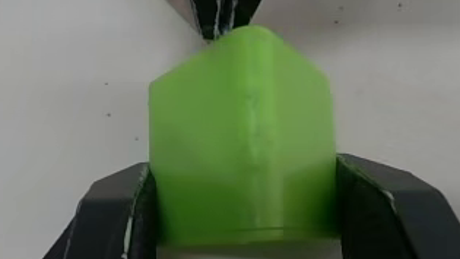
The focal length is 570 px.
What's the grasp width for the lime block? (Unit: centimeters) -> Around 3.0 cm, I'd say.
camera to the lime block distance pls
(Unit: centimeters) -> Somewhere near 7.7 cm.
